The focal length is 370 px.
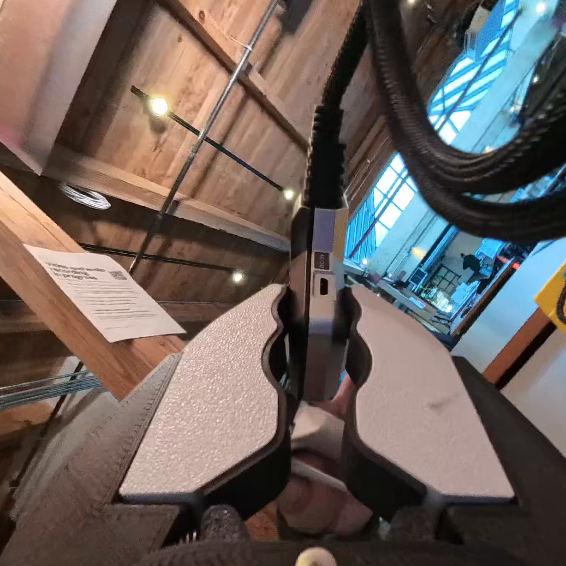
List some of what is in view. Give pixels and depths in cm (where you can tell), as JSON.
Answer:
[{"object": "black braided cable", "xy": [473, 167]}, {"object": "switch", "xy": [320, 301], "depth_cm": 11.9}]

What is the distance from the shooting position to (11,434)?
3619 millimetres

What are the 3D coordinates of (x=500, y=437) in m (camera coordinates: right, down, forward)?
(0.043, 0.031, 0.067)

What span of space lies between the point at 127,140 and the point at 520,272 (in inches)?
112.07

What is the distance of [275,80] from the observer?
380.1 centimetres

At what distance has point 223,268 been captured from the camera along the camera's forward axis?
5001 millimetres

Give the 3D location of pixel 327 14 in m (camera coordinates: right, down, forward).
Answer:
(0.465, -2.556, 3.789)

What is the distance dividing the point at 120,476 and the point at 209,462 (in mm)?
15

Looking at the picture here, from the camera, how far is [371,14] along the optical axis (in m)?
0.09

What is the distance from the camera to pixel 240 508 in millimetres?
68

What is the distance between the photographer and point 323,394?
12.3 centimetres

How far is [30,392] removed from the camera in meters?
3.07

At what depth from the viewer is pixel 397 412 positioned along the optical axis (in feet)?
0.24
